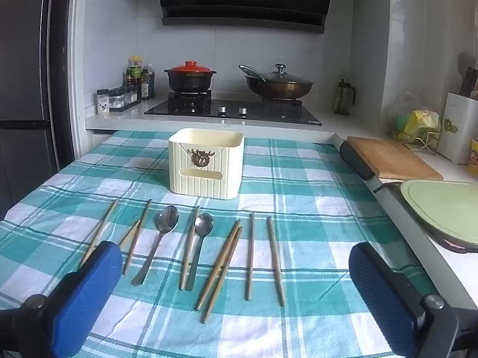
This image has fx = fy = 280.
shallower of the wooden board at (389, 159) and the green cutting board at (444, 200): green cutting board
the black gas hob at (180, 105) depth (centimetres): 125.1
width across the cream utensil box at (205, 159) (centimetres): 16.3
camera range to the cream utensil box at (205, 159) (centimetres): 58.8
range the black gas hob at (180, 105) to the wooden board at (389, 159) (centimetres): 92.5
